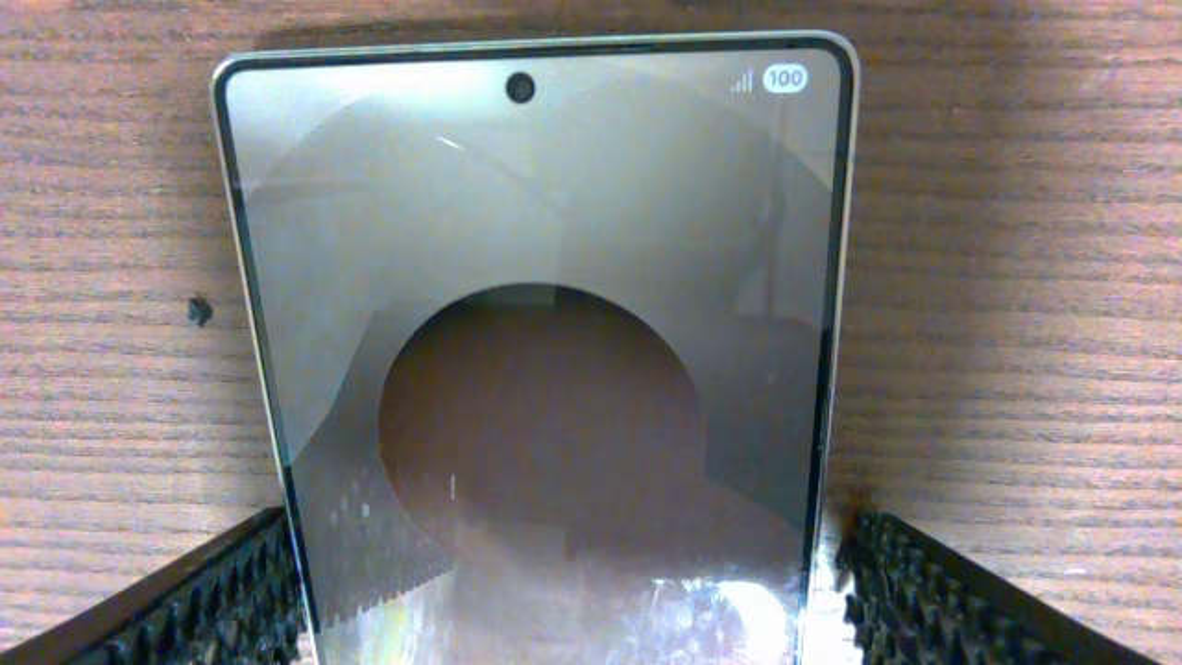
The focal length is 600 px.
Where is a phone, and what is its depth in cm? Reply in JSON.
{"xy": [540, 213], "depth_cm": 7.5}
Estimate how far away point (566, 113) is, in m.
0.07
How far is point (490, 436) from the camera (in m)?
0.09
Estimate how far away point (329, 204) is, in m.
0.08
